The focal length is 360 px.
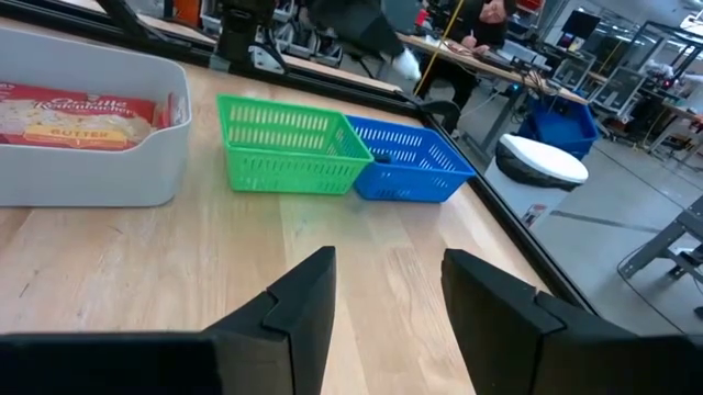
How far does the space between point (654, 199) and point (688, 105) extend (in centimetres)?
186.1

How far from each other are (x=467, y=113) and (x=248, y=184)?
12.374 feet

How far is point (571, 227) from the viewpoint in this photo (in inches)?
103.50

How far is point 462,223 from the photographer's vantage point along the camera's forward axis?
1.486ft

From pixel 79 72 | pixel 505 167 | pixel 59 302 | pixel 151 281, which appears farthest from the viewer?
pixel 505 167

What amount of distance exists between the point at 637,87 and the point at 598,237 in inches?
138.46

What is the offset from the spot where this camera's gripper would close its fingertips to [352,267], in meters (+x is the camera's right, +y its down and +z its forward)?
(-0.012, 0.043, 0.215)

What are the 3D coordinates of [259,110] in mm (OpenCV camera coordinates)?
(-108, -103, 406)

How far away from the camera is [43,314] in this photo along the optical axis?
20.6 centimetres

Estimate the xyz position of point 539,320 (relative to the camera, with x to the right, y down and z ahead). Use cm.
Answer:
(3.3, 2.1, 6.1)

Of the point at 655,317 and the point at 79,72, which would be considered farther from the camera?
the point at 655,317

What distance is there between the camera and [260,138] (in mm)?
421

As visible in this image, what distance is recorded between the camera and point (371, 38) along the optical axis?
29.4cm

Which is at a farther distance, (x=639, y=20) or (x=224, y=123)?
(x=639, y=20)

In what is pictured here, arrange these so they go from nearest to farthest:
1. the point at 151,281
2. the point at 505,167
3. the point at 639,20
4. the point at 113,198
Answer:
the point at 151,281
the point at 113,198
the point at 505,167
the point at 639,20

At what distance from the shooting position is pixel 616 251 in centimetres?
255.8

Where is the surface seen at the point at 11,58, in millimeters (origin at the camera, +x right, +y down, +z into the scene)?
(-286, -118, 294)

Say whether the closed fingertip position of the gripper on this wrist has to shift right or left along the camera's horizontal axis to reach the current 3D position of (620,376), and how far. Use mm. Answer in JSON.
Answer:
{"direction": "right", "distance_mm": 22}

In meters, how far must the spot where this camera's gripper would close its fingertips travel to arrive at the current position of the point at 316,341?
0.038

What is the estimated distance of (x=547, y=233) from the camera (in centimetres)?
244.8

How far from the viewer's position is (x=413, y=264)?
0.356 metres

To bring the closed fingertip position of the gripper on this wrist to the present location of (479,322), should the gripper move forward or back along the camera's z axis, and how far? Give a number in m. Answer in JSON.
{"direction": "back", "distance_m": 0.029}

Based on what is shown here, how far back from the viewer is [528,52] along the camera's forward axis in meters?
2.594

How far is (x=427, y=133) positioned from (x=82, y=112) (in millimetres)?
401

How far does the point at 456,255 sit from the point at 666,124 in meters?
6.580

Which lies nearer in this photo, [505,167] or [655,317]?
[505,167]

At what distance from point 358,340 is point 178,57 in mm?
518
